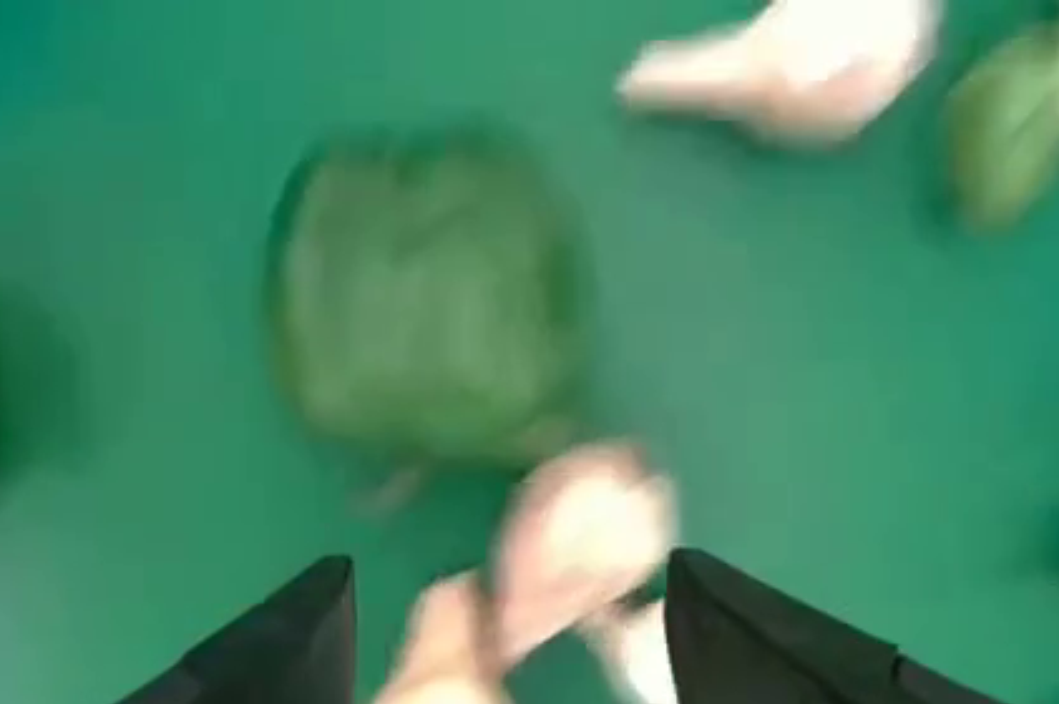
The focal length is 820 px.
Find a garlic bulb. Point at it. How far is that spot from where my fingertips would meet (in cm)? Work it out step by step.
Where the fingertips would meet: at (502, 590), depth: about 10.9 cm
Garlic bulb: at (803, 71), depth: about 19.7 cm
Ahead = object depth - fingertip depth = 19.7 - 10.9 = 8.8 cm
Right of the fingertips: about 8.2 cm
Down from the fingertips: about -11.0 cm
Distance = sqrt(ahead^2 + right^2 + down^2) = sqrt(8.8^2 + 8.2^2 + (-11.0)^2) = 16.3 cm
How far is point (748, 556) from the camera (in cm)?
22.9
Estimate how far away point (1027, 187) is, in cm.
20.6
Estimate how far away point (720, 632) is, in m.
0.087
